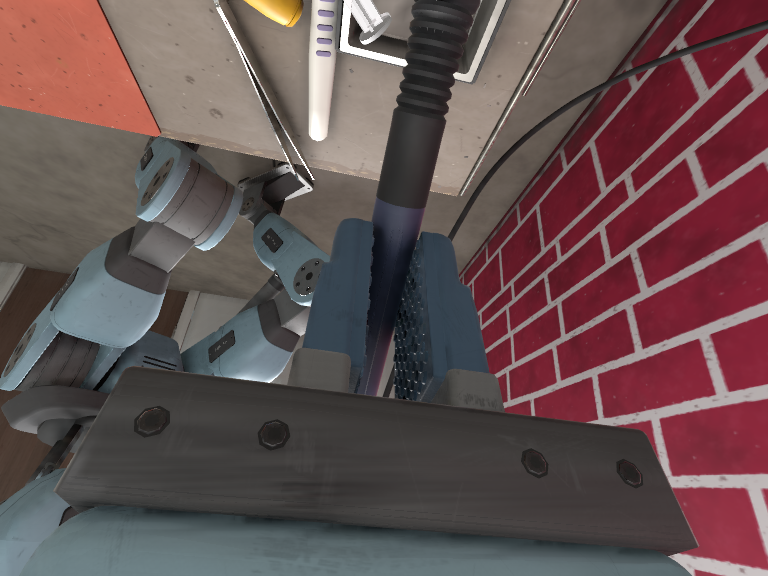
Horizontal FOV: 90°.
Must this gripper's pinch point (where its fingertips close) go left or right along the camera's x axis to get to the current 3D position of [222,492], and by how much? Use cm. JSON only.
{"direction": "left", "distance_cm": 2.2}

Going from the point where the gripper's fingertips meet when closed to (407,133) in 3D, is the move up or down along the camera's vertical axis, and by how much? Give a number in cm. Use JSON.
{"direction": "up", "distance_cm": 3.6}

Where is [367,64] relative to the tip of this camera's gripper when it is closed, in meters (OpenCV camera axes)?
(-0.009, -0.104, 0.060)

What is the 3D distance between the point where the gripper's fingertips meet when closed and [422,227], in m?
1.282

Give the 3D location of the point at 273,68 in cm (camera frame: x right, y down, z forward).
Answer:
(-5.6, -11.2, 19.7)

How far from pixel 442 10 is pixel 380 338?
0.095 meters

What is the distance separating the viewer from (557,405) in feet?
2.755

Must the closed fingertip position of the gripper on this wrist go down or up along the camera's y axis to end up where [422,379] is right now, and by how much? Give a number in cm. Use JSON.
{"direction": "down", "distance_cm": 2.7}

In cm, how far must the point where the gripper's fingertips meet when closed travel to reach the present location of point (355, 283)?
3.7

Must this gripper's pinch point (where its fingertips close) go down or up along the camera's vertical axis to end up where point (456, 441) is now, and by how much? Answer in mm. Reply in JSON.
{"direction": "down", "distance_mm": 32}

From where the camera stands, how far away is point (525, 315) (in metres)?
1.040

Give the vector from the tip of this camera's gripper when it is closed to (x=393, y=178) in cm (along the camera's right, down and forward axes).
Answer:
(0.2, -2.5, -2.1)

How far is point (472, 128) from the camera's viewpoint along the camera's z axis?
8.61 inches

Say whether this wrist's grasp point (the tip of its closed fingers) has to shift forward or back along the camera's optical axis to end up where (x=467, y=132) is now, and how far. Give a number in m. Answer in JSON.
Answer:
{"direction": "forward", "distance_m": 0.090}

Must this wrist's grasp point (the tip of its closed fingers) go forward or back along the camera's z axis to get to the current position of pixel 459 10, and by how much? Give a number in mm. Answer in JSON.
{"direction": "back", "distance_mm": 39}

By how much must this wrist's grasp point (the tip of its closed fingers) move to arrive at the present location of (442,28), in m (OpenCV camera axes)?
(0.014, -0.057, -0.037)

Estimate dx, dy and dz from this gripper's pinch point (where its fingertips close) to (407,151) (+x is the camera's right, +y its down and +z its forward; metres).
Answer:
(0.006, -0.032, -0.025)

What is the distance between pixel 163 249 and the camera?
2.145 ft
